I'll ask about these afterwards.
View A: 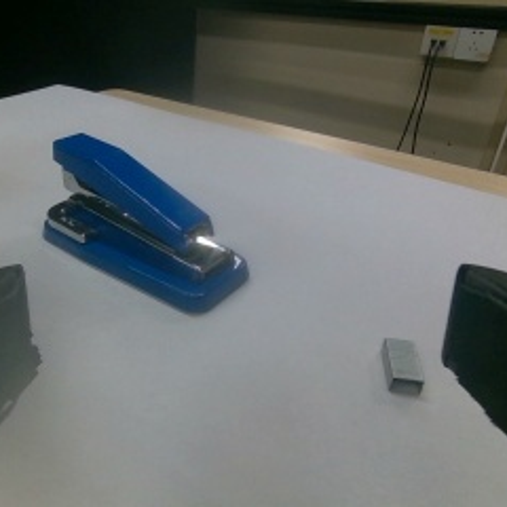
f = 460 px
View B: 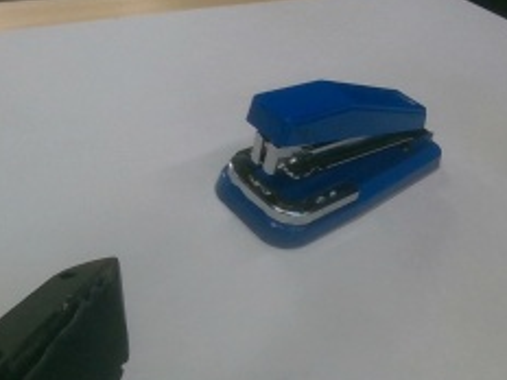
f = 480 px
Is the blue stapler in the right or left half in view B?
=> right
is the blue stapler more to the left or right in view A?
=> left
